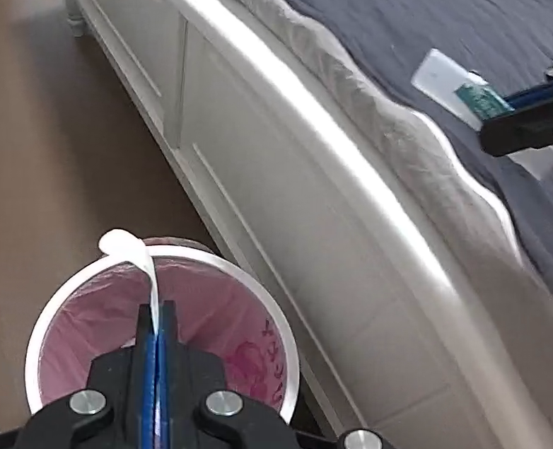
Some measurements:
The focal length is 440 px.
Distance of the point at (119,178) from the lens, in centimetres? 83.0 centimeters.
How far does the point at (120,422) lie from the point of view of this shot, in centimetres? 7.3 centimeters.
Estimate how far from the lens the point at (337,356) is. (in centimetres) 46.8 centimeters.
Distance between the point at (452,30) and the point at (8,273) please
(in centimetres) 79.3 centimeters.
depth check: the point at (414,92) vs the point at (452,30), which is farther The point at (452,30).
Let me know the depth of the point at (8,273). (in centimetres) 65.3 centimeters.
